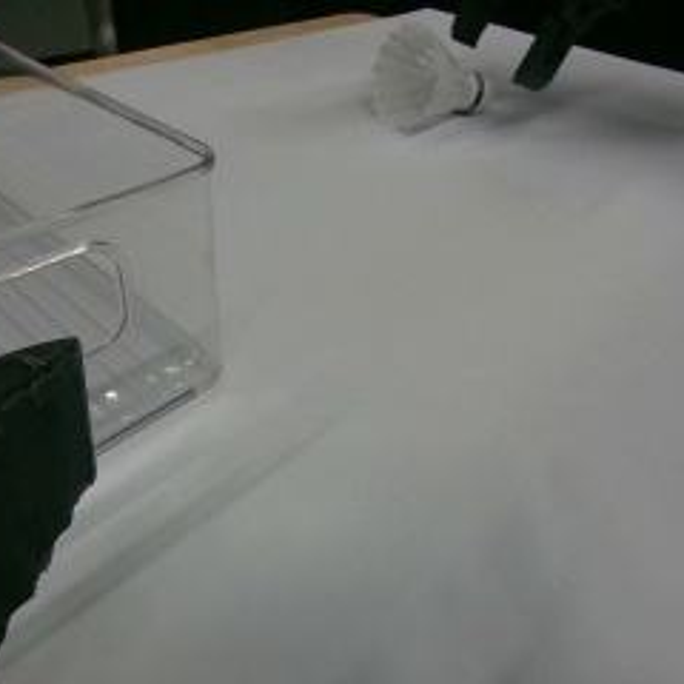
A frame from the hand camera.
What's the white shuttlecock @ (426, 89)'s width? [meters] 0.059
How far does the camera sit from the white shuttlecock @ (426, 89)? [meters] 0.399
